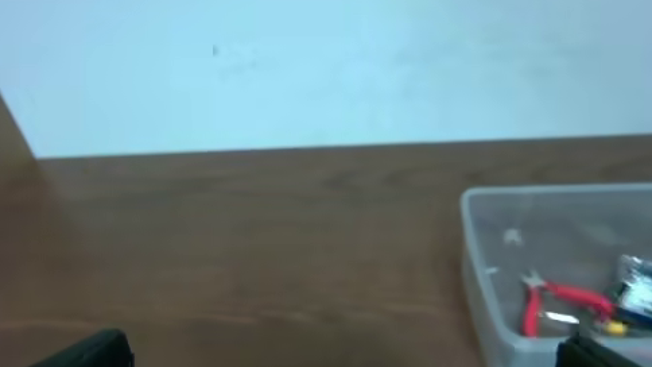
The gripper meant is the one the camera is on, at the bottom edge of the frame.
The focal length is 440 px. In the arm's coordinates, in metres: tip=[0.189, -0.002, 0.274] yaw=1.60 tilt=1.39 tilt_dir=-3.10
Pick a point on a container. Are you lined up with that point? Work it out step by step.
Container: at (519, 355)
Where the gripper would land if lowered straight down: below the picture
Offset right in the picture ≈ 0.117 m
Offset up in the picture ≈ 0.132 m
Picture right, in the arm's axes = (cos(yaw), sin(yaw)) = (cos(1.60), sin(1.60)) = (-0.029, 1.000)
Picture up, in the arm's axes = (-sin(yaw), cos(yaw)) = (-1.000, -0.029)
Move = offset right × picture right + offset up × picture up = 0.117 × (-0.029, 1.000) + 0.132 × (-1.000, -0.029) = (-0.135, 0.113) m
New position = tip + move = (0.189, -0.002) + (-0.135, 0.113) = (0.054, 0.111) m
Distance to move = √((-0.135)² + 0.113²) = 0.176 m
Lined up (within 0.02 m)? 0.176 ≥ 0.02, so no
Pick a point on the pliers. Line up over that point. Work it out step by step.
Pliers: at (574, 293)
Where the gripper would land if lowered straight down: below the picture
Offset right in the picture ≈ 0.210 m
Offset up in the picture ≈ 0.230 m
Picture right, in the arm's axes = (cos(yaw), sin(yaw)) = (cos(1.60), sin(1.60)) = (-0.029, 1.000)
Picture up, in the arm's axes = (-sin(yaw), cos(yaw)) = (-1.000, -0.029)
Move = offset right × picture right + offset up × picture up = 0.210 × (-0.029, 1.000) + 0.230 × (-1.000, -0.029) = (-0.236, 0.203) m
New position = tip + move = (0.189, -0.002) + (-0.236, 0.203) = (-0.047, 0.201) m
Distance to move = √((-0.236)² + 0.203²) = 0.311 m
Already lined up (within 0.02 m)? 0.311 ≥ 0.02, so no
